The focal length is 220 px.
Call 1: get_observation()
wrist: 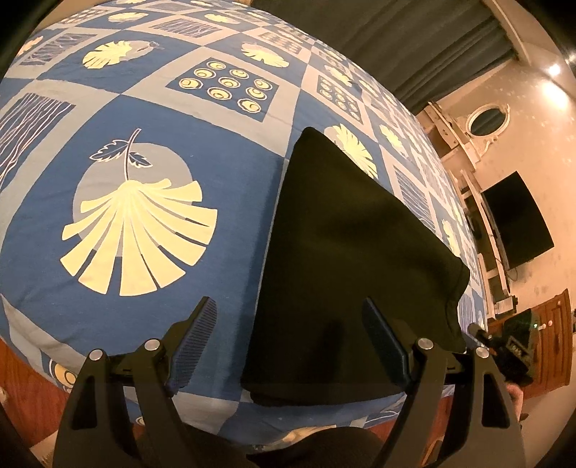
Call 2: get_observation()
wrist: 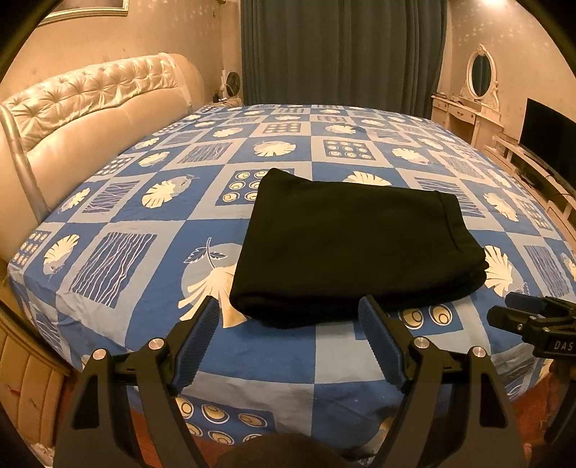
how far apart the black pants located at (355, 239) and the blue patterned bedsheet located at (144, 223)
around 383 millimetres
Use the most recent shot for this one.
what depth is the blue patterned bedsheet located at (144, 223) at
around 368 millimetres
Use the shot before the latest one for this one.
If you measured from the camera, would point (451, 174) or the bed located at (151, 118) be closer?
the bed located at (151, 118)
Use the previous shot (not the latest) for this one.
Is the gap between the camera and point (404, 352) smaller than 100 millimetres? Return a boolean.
true
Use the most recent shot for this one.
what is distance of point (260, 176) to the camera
around 483 millimetres
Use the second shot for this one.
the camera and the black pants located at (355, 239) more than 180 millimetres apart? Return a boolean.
true
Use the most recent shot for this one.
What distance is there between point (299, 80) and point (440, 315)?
around 3032 millimetres
